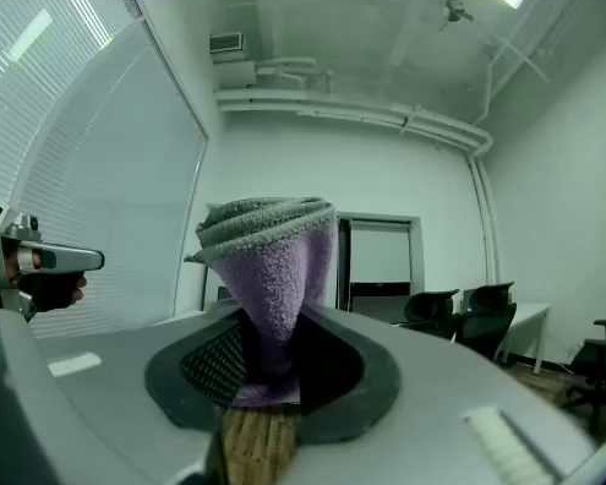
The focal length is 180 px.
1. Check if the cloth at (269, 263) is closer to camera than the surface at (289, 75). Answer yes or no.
yes
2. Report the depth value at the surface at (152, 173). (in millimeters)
911 mm
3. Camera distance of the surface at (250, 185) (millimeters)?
1768 mm
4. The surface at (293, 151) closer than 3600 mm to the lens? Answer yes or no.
yes
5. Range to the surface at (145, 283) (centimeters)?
97.4 cm
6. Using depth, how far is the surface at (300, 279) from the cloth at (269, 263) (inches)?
0.8 in
